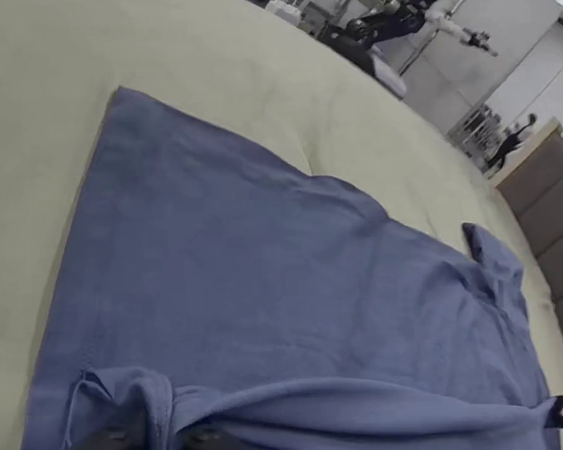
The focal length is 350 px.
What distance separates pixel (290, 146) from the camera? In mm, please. 293
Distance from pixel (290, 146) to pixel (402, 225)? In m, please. 0.131
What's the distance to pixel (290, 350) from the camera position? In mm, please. 158
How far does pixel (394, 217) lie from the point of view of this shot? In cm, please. 34.5
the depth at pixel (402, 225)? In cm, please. 33.2
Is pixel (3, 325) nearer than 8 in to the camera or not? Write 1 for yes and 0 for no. 1
